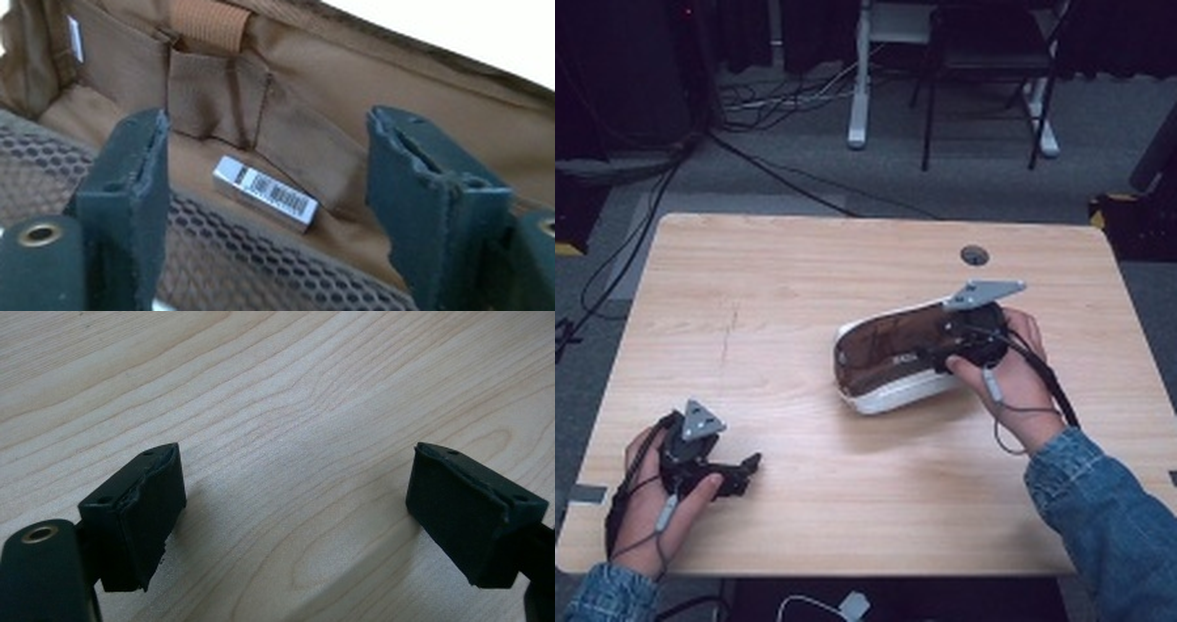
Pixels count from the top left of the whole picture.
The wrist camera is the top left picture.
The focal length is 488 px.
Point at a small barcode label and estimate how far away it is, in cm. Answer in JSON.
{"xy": [265, 191], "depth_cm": 19.5}
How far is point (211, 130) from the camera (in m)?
0.20
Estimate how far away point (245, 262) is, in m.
0.14
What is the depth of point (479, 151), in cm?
14.5
